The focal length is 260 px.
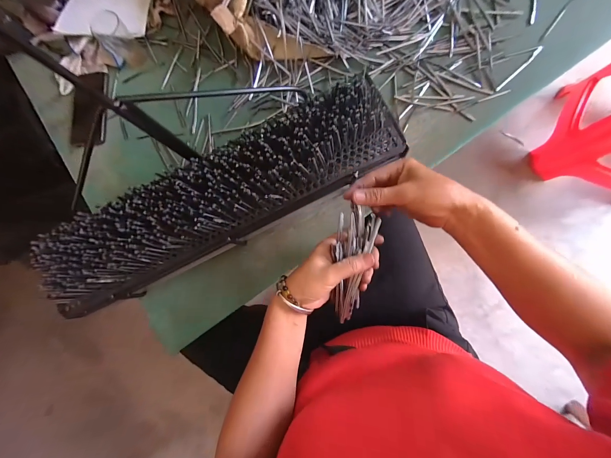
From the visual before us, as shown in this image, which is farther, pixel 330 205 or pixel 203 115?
pixel 203 115

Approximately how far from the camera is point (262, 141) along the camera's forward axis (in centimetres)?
36.8

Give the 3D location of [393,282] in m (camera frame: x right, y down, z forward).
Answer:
(0.154, 0.094, 0.449)

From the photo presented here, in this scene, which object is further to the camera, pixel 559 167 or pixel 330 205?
pixel 559 167

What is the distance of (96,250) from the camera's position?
0.384 metres

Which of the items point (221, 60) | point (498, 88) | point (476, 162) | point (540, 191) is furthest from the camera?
point (476, 162)

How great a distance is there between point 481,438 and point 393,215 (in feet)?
1.042

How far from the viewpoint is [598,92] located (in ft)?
3.714

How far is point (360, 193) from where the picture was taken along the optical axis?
301mm

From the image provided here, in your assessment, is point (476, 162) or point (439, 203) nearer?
point (439, 203)

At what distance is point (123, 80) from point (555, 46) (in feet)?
2.776

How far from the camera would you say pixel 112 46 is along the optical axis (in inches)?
21.25

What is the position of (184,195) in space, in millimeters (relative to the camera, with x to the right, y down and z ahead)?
(-176, -48, 374)

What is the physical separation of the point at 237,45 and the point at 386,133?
374 mm

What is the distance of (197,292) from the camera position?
476 mm

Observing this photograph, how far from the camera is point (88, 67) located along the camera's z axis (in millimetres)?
579

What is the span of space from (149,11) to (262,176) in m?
0.526

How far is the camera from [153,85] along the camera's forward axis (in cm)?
55.4

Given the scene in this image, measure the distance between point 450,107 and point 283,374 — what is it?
0.508 m

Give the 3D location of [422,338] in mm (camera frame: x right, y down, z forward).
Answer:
(179, 167, 395)

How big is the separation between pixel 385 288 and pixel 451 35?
0.473 metres

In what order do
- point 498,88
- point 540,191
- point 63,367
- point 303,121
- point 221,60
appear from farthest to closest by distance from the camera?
point 63,367, point 540,191, point 221,60, point 498,88, point 303,121

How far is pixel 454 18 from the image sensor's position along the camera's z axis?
0.471m
